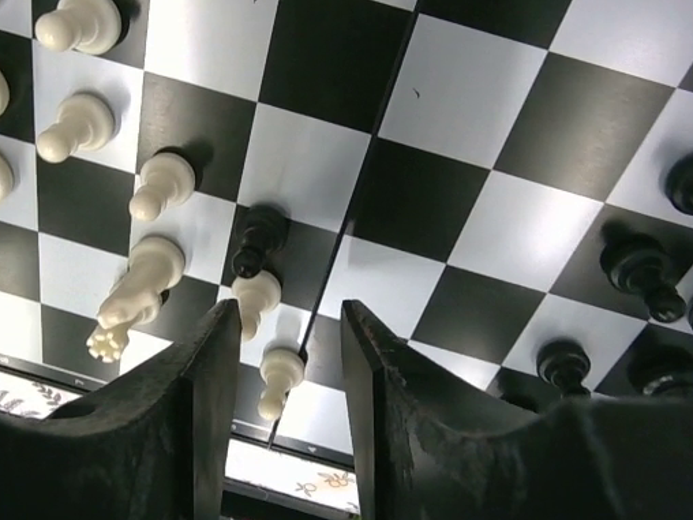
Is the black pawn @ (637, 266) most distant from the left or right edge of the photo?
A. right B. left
B.
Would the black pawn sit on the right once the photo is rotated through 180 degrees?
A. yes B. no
B.
